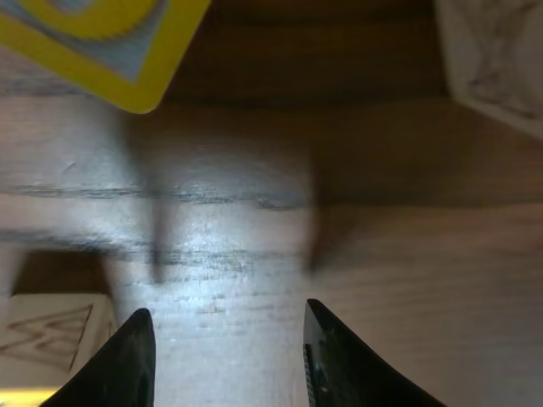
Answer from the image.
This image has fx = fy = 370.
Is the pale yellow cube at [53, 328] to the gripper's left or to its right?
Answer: left
